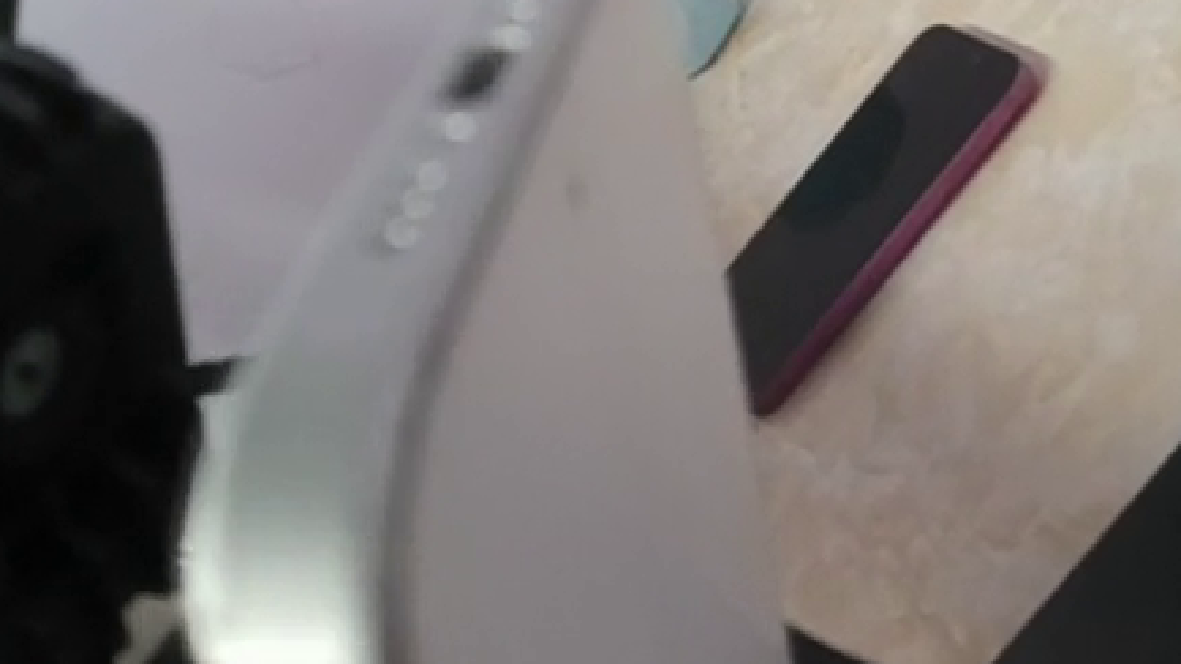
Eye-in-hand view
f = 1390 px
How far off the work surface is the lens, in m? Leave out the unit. 0.26
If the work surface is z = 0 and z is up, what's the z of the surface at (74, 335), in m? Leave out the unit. 0.24
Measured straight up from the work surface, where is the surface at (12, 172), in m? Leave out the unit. 0.25
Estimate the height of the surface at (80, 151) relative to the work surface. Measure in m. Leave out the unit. 0.25
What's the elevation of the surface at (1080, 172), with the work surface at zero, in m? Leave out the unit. 0.00
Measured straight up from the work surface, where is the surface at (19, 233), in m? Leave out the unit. 0.25
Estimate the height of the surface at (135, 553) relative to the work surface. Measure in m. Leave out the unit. 0.22
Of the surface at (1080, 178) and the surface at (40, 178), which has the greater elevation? surface at (40, 178)
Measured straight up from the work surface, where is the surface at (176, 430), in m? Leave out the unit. 0.23
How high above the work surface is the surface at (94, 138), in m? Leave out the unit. 0.25
